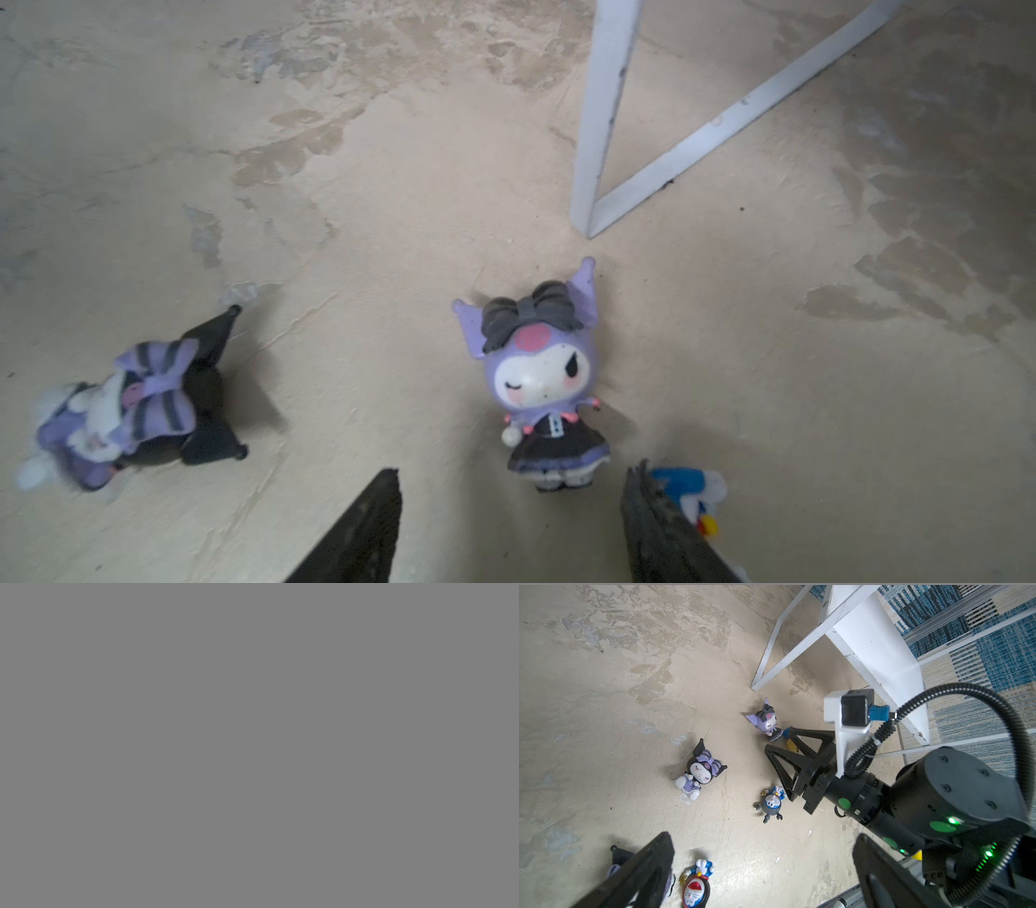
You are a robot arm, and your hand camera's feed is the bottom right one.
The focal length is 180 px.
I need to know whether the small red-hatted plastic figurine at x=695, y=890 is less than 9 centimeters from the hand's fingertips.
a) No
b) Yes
a
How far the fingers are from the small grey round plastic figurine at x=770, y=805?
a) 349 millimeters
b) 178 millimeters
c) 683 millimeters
b
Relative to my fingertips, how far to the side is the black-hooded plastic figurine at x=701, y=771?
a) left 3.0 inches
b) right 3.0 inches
a
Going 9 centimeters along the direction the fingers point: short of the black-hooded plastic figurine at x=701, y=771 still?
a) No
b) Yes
b
